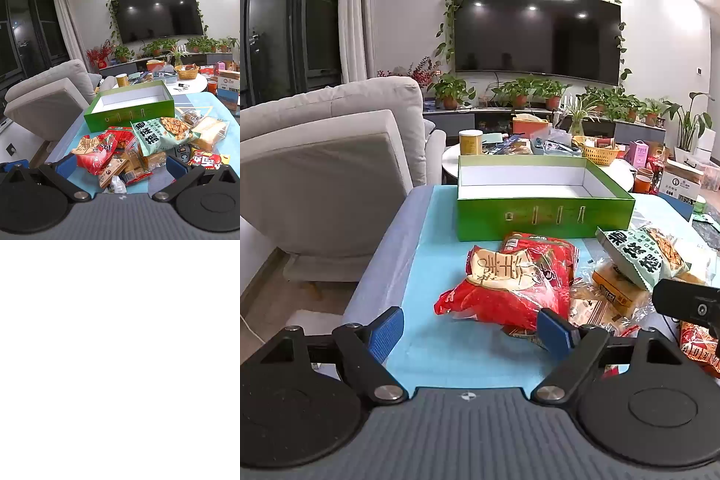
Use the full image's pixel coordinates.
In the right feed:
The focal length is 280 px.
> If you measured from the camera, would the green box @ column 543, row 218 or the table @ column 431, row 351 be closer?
It's the table.
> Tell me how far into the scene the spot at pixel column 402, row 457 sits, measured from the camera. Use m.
Roughly 0.038 metres.
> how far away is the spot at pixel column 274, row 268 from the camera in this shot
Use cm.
The camera is 106.6 centimetres from the spot at pixel column 274, row 268.
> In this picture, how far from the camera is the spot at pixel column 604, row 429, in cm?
Estimated at 4.4 centimetres.
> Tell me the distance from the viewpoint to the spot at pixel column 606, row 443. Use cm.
It's roughly 4.0 centimetres from the lens.
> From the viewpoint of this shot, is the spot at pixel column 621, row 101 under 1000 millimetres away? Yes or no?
No
